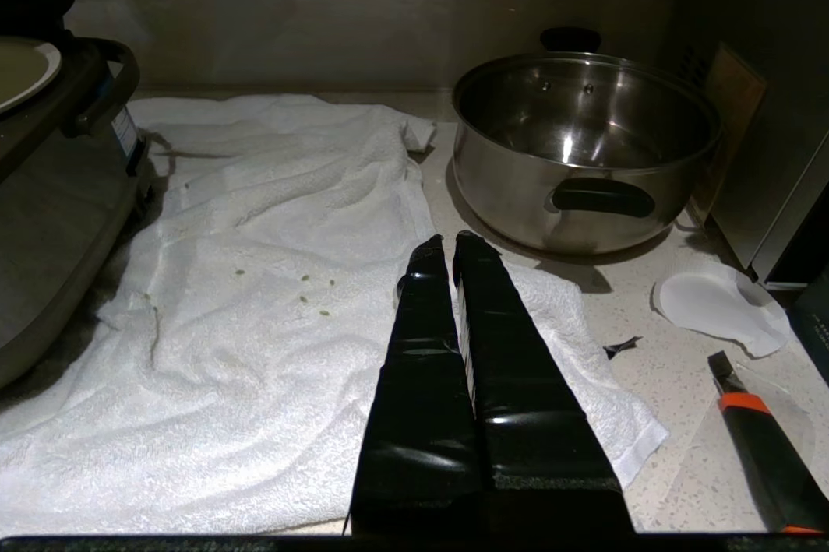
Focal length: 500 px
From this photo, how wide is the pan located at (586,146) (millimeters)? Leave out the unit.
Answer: 225
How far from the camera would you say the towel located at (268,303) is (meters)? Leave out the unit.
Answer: 0.433
